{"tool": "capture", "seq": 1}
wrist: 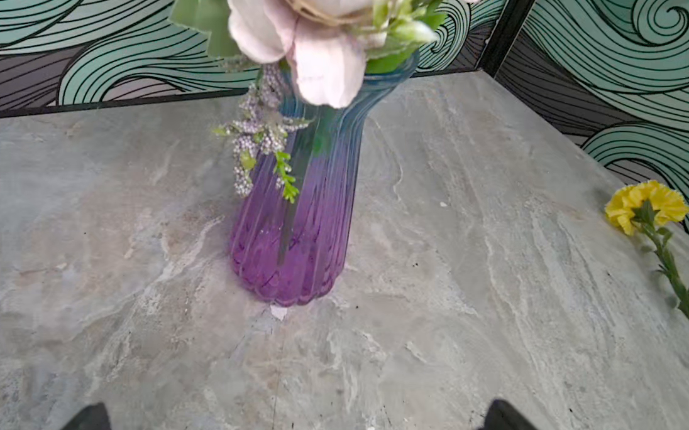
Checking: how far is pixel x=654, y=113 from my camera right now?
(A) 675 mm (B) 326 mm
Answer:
(A)
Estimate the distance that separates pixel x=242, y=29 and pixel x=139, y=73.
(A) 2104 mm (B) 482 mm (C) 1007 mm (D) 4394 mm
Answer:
(B)
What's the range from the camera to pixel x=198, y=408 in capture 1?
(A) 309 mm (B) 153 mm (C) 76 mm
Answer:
(A)
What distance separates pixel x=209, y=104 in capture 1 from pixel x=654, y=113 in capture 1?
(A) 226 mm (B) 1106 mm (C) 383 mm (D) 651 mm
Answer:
(D)
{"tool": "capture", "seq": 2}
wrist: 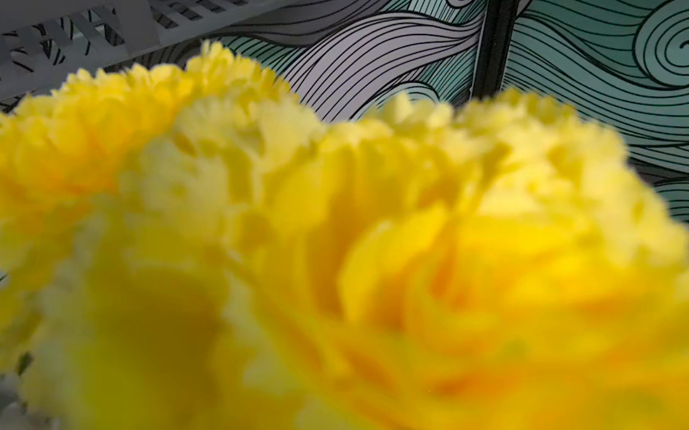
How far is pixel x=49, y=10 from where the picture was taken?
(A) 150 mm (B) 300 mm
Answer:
(A)
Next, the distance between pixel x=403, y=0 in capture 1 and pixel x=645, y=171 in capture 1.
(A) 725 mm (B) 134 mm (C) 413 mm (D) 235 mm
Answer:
(A)
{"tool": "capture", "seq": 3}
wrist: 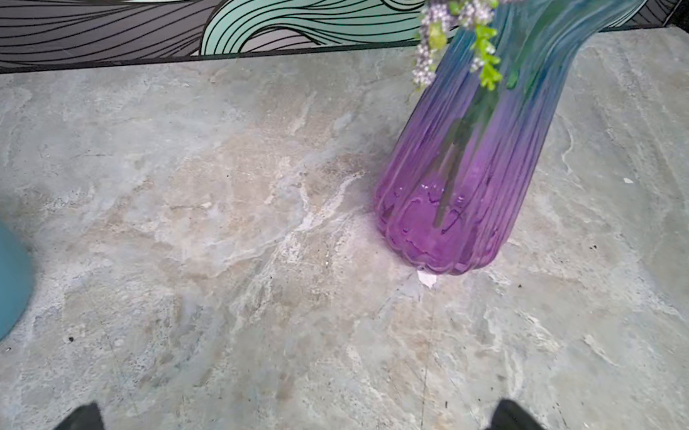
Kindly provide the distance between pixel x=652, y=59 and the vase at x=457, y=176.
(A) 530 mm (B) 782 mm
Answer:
(A)
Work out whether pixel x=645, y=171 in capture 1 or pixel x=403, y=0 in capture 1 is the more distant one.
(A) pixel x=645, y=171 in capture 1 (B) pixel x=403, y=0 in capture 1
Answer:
(A)
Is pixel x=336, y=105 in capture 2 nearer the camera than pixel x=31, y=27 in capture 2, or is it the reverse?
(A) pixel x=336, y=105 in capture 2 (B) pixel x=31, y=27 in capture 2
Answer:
(B)
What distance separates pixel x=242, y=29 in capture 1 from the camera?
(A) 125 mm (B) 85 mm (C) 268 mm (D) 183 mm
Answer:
(A)
